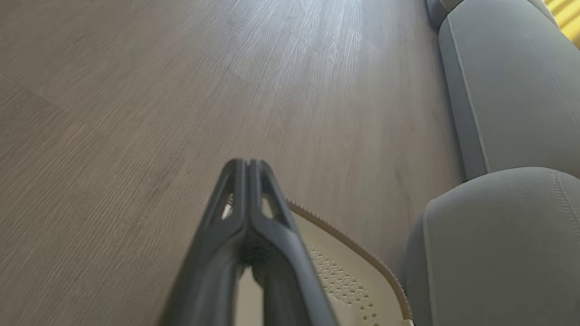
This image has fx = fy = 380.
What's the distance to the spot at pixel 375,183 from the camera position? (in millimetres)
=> 915 millimetres
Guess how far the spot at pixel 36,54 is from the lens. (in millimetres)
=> 566 millimetres
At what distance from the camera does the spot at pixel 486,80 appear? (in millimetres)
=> 1235 millimetres
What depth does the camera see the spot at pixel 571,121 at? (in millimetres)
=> 937 millimetres
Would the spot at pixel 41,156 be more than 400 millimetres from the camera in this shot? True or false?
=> True
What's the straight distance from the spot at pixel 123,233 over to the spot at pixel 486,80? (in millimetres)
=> 1180 millimetres
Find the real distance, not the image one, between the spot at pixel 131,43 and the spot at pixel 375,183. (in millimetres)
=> 625 millimetres
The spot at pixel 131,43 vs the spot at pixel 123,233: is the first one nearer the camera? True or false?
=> False
